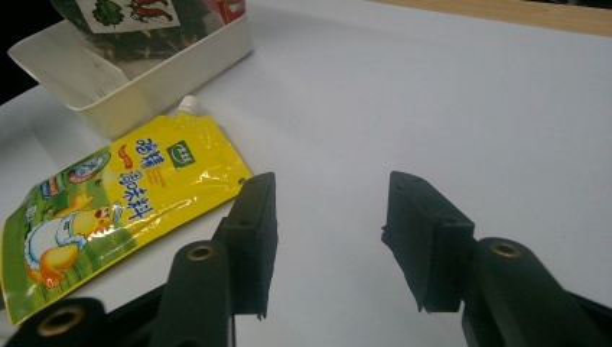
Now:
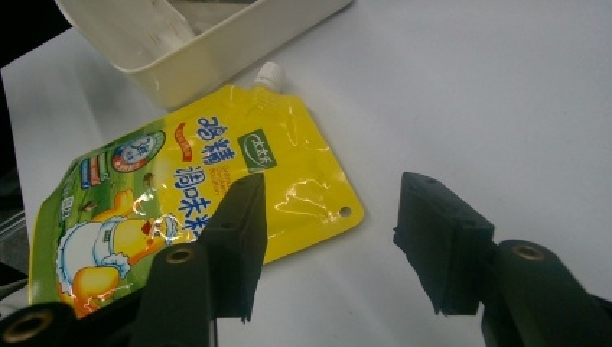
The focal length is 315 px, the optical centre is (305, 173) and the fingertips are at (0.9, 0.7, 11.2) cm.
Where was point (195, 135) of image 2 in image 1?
[134, 151]
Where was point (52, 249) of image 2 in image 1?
[20, 243]
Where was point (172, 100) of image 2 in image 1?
[115, 131]
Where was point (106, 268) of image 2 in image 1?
[67, 246]
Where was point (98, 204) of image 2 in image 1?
[58, 206]
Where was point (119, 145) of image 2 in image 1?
[73, 167]
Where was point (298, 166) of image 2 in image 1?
[210, 160]
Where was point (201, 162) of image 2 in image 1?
[139, 167]
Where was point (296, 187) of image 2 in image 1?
[207, 171]
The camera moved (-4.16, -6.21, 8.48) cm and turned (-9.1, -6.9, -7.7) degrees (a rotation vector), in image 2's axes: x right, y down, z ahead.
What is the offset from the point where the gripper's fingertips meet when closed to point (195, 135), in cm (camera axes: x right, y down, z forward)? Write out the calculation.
In image 1: (134, 151)
Lens distortion: small
With the camera's turn undone = (134, 151) rotated by (9.1, 6.9, 7.7) degrees = (184, 83)
Shift in y = 83 - 135 = -52 px
Pixels from centre = 83 - 173 = -90 px
Depth = (focal length * move down - pixels from centre * move ahead) / shift = (315 * (-6.21) - (-90) * 8.48) / (-52) = (-1956.15 - (-763.2)) / (-52) = -1192.95 / (-52) = 22.9 cm
Right of the camera = (x - centre x) * depth / focal length = (195 - 305) * 22.9 / 315 = -8.0 cm
Down from the camera = (y - centre y) * depth / focal length = (135 - 173) * 22.9 / 315 = -2.8 cm
From the fingertips = (right, down, depth) - fingertips = (-8.0, -2.8, 22.9) - (0.9, 0.7, 11.2) = (-8.9, -3.5, 11.7) cm
Between the fingers? no
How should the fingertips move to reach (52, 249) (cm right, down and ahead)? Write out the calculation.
In image 1: (20, 243)
Lens distortion: small
With the camera's turn undone = (20, 243) rotated by (9.1, 6.9, 7.7) degrees = (83, 156)
Shift in y = 156 - 249 = -93 px
Pixels from centre = 156 - 173 = -17 px
Depth = (focal length * move down - pixels from centre * move ahead) / shift = (315 * (-6.21) - (-17) * 8.48) / (-93) = (-1956.15 - (-144.16)) / (-93) = -1811.99 / (-93) = 19.5 cm
Right of the camera ~ -15.8 cm
Down from the camera ~ 4.8 cm
From the fingertips = (right, down, depth) - fingertips = (-15.8, 4.8, 19.5) - (0.9, 0.7, 11.2) = (-16.7, 4.1, 8.3) cm
Between the fingers? no
